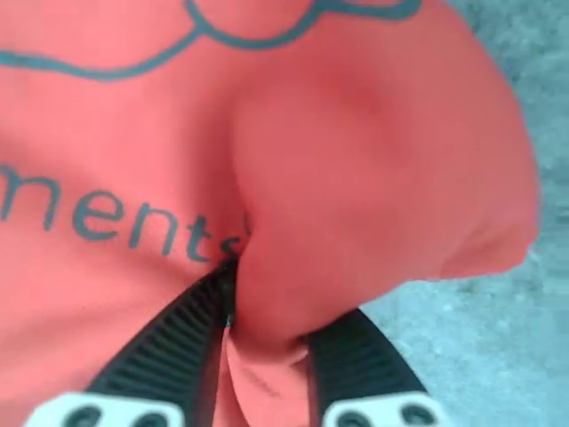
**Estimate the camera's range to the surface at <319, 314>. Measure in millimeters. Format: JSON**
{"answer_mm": 112}

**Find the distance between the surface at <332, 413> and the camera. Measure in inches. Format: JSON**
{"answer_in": 2.9}

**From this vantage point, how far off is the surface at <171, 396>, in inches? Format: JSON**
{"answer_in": 3.1}

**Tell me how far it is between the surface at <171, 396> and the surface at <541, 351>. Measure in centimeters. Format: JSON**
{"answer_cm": 13.2}

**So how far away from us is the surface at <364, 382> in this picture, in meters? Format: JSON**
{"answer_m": 0.084}

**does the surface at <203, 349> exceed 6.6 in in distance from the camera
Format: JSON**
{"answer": false}

